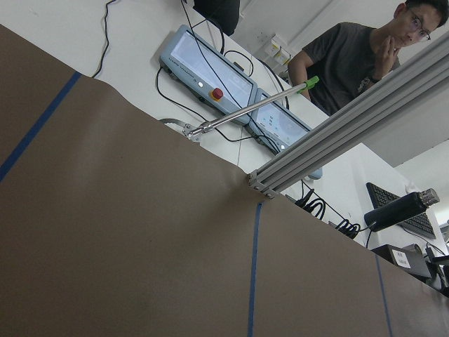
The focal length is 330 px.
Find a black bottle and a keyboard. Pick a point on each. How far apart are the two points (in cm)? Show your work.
Black bottle: at (415, 203), depth ≈ 100.0 cm
Keyboard: at (418, 224), depth ≈ 133.6 cm
Difference across the image ≈ 24.1 cm
Depth difference = 133.6 - 100.0 = 33.6 cm
Total distance = √(difference across the image² + depth difference²) = √(24.1² + 33.6²) = 41.3 cm
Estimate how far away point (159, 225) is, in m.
0.488
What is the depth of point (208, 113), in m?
0.874
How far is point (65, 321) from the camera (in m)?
0.355
